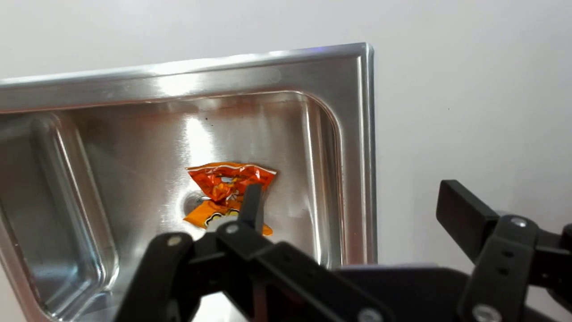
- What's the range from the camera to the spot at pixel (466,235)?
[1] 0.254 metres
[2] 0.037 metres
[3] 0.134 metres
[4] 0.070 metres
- [3]
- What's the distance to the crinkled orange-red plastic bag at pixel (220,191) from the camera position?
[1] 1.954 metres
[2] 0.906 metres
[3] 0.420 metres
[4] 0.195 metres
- [3]
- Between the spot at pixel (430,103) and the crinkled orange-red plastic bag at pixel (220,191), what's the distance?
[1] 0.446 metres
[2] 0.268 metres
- [2]
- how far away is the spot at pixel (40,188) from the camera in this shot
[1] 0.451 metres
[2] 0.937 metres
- [1]
